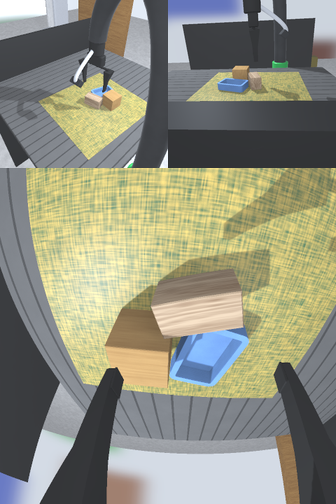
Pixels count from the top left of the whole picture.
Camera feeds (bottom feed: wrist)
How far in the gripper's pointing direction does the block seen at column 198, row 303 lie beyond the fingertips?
6.3 cm
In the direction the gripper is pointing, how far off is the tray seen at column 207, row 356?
10.3 cm
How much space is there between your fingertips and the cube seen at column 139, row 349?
7.8 cm
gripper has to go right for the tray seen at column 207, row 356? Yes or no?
Yes
